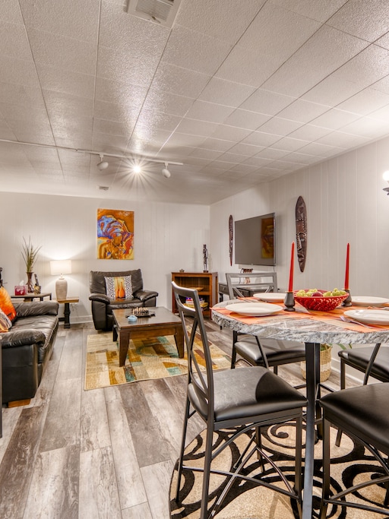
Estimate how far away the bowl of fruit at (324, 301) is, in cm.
160.3
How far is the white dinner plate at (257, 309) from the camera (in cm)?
152.6
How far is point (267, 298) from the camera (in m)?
1.99
